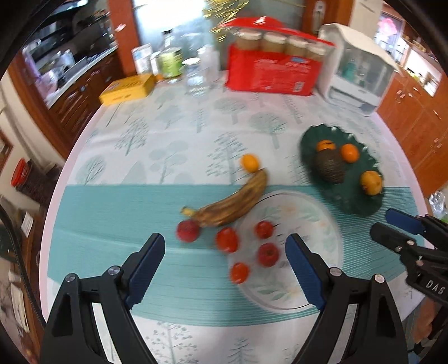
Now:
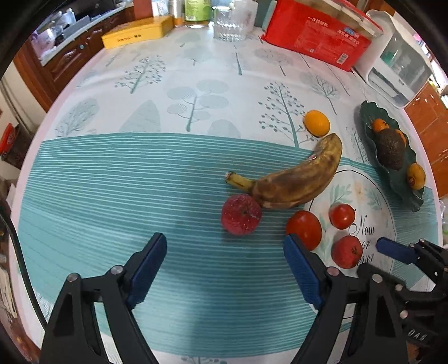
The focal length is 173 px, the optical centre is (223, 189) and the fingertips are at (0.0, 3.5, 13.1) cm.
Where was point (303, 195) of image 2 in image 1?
[222, 218]
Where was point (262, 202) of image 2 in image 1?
[199, 224]
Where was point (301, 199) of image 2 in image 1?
[222, 220]
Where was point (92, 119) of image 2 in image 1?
[102, 173]
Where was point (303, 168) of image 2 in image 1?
[223, 201]
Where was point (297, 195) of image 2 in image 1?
[218, 218]
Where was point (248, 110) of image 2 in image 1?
[200, 162]
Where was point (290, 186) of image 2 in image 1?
[213, 213]
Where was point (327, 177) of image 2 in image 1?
[242, 204]
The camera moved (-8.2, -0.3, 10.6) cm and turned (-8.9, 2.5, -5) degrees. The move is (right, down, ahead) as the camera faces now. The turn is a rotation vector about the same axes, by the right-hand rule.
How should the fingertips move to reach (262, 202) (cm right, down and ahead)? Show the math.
Match in image 1: (199, 224)
Lens distortion: small
Without the rotation = (199, 224) rotated by (8.9, -2.5, 5) degrees = (190, 194)
Shift in x = 190 - 262 = -72 px
Pixels from centre = 190 - 223 = -33 px
Depth = (focal length × move right - pixels from centre × move ahead) / shift = (173 × (-8.2) - (-33) × 10.6) / (-72) = (-1418.6 - (-349.8)) / (-72) = -1068.8 / (-72) = 14.8 cm
Right of the camera = (x - centre x) × depth / focal length = (262 - 223) × 14.8 / 173 = 3.3 cm
Down from the camera = (y - centre y) × depth / focal length = (202 - 189) × 14.8 / 173 = 1.1 cm
Offset = (right, down, depth) - fingertips = (3.3, 1.1, 14.8) - (0.0, 3.5, 13.1) = (3.3, -2.4, 1.7) cm
Would closing now pinch that exact spot? no
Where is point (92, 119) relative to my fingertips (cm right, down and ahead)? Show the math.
Match in image 1: (102, 173)
Lens distortion: too large to triangulate
Depth ≈ 17.8 cm
Right of the camera ≈ -18.6 cm
Down from the camera ≈ -10.0 cm
Offset = (right, down, depth) - fingertips = (-18.6, -10.0, 17.8) - (0.0, 3.5, 13.1) = (-18.6, -13.5, 4.7) cm
Would closing now pinch that exact spot? no
